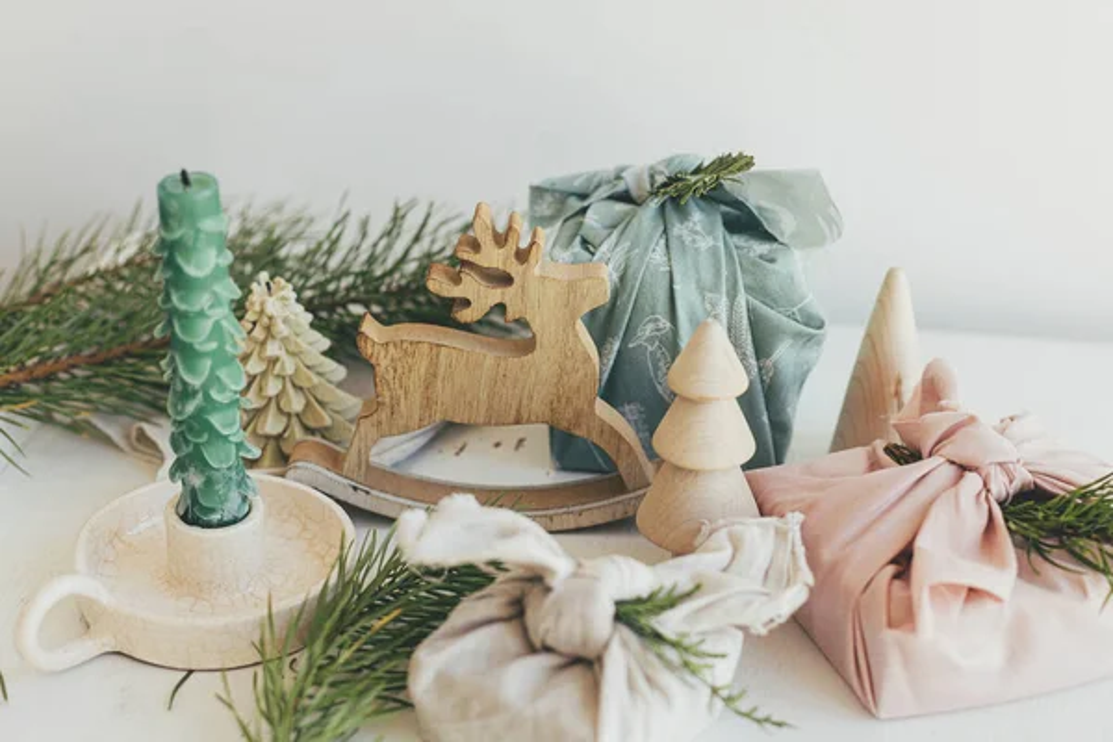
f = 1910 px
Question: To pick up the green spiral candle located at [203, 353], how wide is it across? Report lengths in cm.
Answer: I'd estimate 2.8 cm.

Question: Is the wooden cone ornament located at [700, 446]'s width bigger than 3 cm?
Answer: Yes.

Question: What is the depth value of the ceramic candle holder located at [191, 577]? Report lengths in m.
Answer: 0.772 m, roughly.

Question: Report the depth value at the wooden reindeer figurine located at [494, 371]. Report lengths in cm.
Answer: It's about 82.9 cm away.

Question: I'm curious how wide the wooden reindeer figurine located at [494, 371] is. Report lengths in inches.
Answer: Maybe 5.5 in.

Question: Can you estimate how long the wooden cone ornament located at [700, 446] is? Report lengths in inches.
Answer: Estimated 3.7 in.

